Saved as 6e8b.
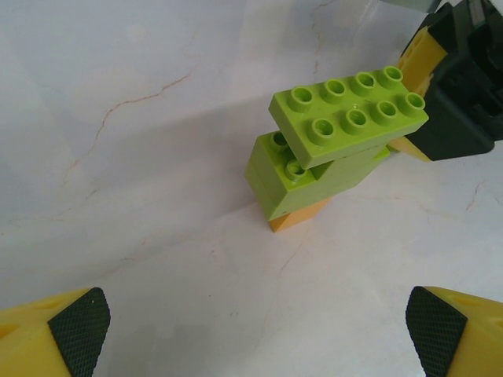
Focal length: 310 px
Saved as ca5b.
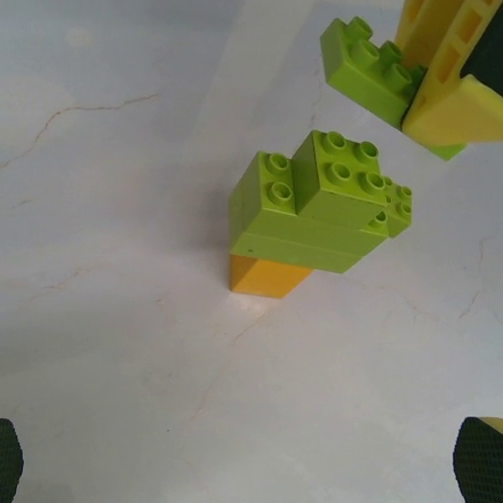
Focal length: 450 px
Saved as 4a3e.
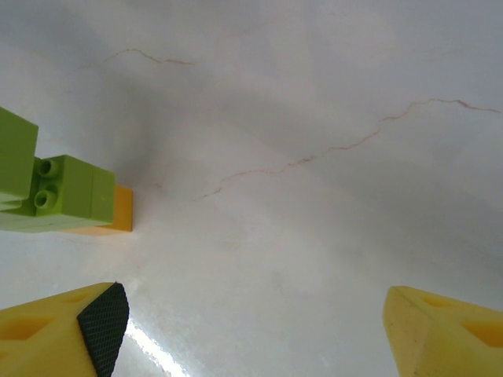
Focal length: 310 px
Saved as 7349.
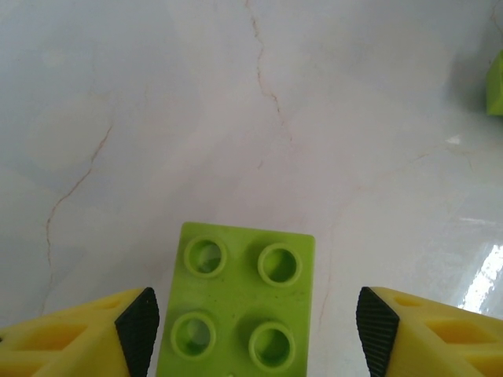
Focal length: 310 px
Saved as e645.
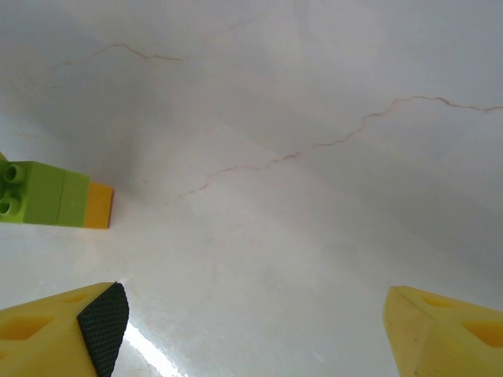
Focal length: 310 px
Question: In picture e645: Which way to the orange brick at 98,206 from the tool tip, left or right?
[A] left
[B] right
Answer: A

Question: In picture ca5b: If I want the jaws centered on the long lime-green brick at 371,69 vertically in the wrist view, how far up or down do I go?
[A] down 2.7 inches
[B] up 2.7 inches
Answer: B

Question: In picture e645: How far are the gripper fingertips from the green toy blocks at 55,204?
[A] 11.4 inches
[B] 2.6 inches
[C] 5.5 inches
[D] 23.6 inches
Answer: C

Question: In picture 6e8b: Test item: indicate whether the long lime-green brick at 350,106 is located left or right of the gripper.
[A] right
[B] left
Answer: A

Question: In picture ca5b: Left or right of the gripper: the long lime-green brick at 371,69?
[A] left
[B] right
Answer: B

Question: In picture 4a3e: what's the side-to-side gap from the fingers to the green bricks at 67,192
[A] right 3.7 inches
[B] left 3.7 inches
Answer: B

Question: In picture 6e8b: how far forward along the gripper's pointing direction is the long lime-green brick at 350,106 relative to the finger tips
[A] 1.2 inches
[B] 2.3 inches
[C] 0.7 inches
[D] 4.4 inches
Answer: B

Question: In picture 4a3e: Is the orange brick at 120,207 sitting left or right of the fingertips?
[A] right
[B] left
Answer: B

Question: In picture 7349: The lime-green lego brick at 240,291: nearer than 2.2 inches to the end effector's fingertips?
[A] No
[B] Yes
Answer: B

